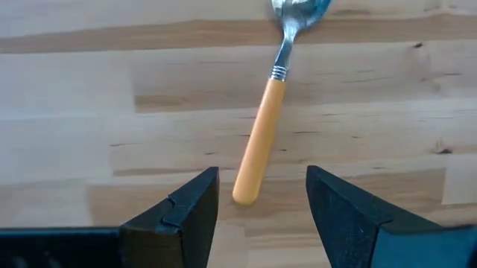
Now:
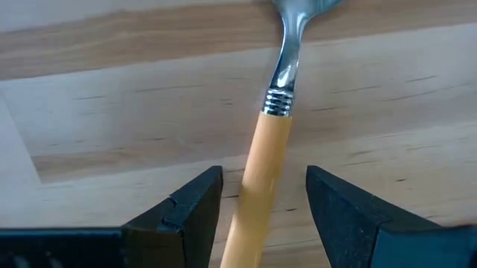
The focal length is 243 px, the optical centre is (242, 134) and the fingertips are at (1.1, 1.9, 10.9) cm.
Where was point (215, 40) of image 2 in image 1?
[247, 39]
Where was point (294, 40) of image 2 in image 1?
[289, 41]
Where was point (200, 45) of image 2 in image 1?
[238, 41]
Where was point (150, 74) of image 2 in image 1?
[209, 54]
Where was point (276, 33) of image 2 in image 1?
[280, 37]
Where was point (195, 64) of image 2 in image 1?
[234, 50]
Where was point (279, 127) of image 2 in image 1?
[279, 88]
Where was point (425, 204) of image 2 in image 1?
[372, 157]
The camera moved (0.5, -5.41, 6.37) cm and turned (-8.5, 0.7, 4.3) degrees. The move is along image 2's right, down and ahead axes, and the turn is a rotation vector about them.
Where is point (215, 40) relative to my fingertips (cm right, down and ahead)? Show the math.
Match in image 1: (247, 39)
Lens distortion: small
With the camera's turn undone = (247, 39) rotated by (8.5, -0.7, -4.3) degrees = (235, -5)
Shift in y = -5 − 40 = -45 px
Pixels from centre = -5 − 134 = -139 px
Depth = (focal length × move down − pixels from centre × move ahead) ÷ shift = (243 × (-5.41) − (-139) × 6.37) ÷ (-45) = (-1314.63 − (-885.43)) ÷ (-45) = -429.2 ÷ (-45) = 9.5 cm
Right of the camera = (x − centre x) × depth ÷ focal length = (215 − 242) × 9.5 ÷ 243 = -1.1 cm
Down from the camera = (y − centre y) × depth ÷ focal length = (40 − 134) × 9.5 ÷ 243 = -3.7 cm
From the fingertips = (right, down, depth) − fingertips = (-1.1, -3.7, 9.5) − (1.1, 1.9, 10.9) = (-2.2, -5.6, -1.4) cm
Is that point where the fingertips would close? no
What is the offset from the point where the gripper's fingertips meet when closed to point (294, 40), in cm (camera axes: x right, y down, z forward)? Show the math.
Match in image 1: (289, 41)
Lens distortion: small
With the camera's turn undone = (289, 41) rotated by (8.5, -0.7, -4.3) degrees = (280, -6)
Shift in y = -6 − 40 = -46 px
Pixels from centre = -6 − 134 = -140 px
Depth = (focal length × move down − pixels from centre × move ahead) ÷ shift = (243 × (-5.41) − (-140) × 6.37) ÷ (-46) = (-1314.63 − (-891.8)) ÷ (-46) = -422.83 ÷ (-46) = 9.2 cm
Right of the camera = (x − centre x) × depth ÷ focal length = (294 − 242) × 9.2 ÷ 243 = 2.0 cm
Down from the camera = (y − centre y) × depth ÷ focal length = (40 − 134) × 9.2 ÷ 243 = -3.6 cm
From the fingertips = (right, down, depth) − fingertips = (2.0, -3.6, 9.2) − (1.1, 1.9, 10.9) = (0.9, -5.5, -1.7) cm
Is that point where the fingertips would close? no
